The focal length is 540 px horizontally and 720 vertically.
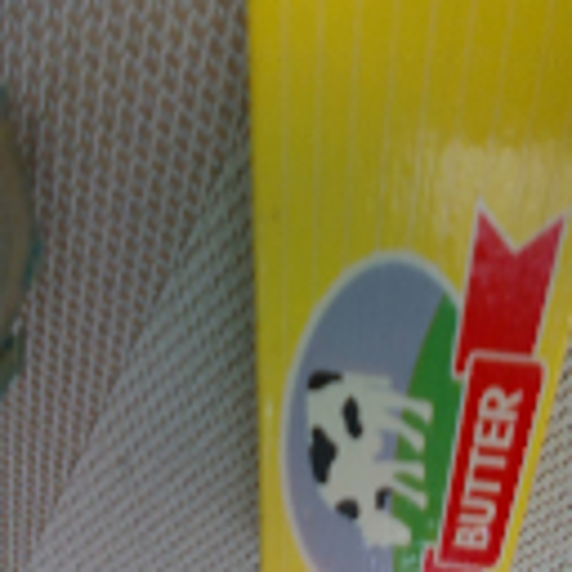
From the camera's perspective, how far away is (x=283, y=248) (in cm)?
6.4

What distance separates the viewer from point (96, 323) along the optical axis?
0.063 metres

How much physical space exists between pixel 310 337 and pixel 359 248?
0.036 feet

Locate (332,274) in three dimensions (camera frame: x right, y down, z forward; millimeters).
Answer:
(6, -1, 65)

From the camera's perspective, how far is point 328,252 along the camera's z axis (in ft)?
0.209

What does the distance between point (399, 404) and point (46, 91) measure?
5.8cm

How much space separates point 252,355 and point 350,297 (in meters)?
0.035

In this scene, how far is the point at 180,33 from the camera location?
0.073m

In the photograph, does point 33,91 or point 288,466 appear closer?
point 288,466

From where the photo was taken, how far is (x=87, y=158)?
0.265ft

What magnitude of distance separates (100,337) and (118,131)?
27mm

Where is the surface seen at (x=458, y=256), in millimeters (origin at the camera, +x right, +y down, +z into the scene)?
(13, -2, 42)

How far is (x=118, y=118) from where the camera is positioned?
3.11 inches

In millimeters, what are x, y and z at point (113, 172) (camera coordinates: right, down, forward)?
(-25, -13, 81)

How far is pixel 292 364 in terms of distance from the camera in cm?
6.9

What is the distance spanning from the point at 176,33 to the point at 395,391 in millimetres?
45

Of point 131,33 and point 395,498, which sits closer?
point 395,498

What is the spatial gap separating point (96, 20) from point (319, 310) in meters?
0.042

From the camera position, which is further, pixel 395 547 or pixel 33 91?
pixel 33 91

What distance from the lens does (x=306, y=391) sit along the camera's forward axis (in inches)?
2.66

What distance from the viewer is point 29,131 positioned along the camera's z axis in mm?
79
